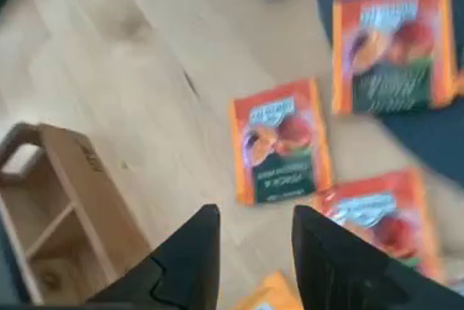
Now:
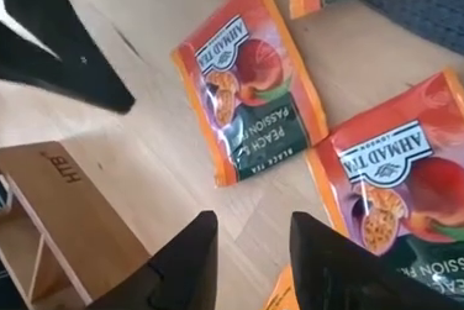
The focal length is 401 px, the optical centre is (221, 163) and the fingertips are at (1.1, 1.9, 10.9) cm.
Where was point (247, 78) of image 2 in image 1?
[284, 137]
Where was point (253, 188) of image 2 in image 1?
[263, 210]
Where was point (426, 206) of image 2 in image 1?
[385, 242]
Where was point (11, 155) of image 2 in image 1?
[54, 133]
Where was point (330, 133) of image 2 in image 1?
[333, 187]
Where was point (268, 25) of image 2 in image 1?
[310, 110]
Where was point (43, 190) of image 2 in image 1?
[77, 169]
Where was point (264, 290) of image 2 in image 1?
[248, 288]
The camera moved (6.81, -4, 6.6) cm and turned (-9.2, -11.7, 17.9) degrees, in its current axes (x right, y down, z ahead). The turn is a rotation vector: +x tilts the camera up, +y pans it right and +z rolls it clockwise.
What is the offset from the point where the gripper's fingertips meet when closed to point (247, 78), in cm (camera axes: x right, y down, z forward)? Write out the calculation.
Match in image 1: (284, 137)
Lens distortion: small
With the camera's turn undone = (284, 137) rotated by (9.2, 11.7, -17.9) degrees = (351, 35)
Parallax in x = 351 - 247 = 104 px
Pixels from centre = 351 - 221 = 130 px
Depth = (focal length · move right - pixels from centre · move ahead) / parallax = (401 · 6.81 - 130 · 6.6) / 104 = (2730.81 - 858) / 104 = 1872.81 / 104 = 18.0 cm
Right of the camera = (x - centre x) · depth / focal length = (247 - 221) · 18.0 / 401 = 1.2 cm
Down from the camera = (y - centre y) · depth / focal length = (78 - 163) · 18.0 / 401 = -3.8 cm
Offset = (right, down, depth) - fingertips = (1.2, -3.8, 18.0) - (1.1, 1.9, 10.9) = (0.1, -5.7, 7.1) cm
If I closed now, would that point be between the fingertips? no
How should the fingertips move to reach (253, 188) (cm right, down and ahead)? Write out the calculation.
Match in image 1: (263, 210)
Lens distortion: small
With the camera's turn undone = (263, 210) rotated by (9.2, 11.7, -17.9) degrees = (350, 118)
Parallax in x = 350 - 253 = 97 px
Pixels from centre = 350 - 221 = 129 px
Depth = (focal length · move right - pixels from centre · move ahead) / parallax = (401 · 6.81 - 129 · 6.6) / 97 = (2730.81 - 851.4) / 97 = 1879.41 / 97 = 19.4 cm
Right of the camera = (x - centre x) · depth / focal length = (253 - 221) · 19.4 / 401 = 1.5 cm
Down from the camera = (y - centre y) · depth / focal length = (188 - 163) · 19.4 / 401 = 1.2 cm
Offset = (right, down, depth) - fingertips = (1.5, 1.2, 19.4) - (1.1, 1.9, 10.9) = (0.4, -0.7, 8.5) cm
If I closed now, would that point be between the fingertips? no
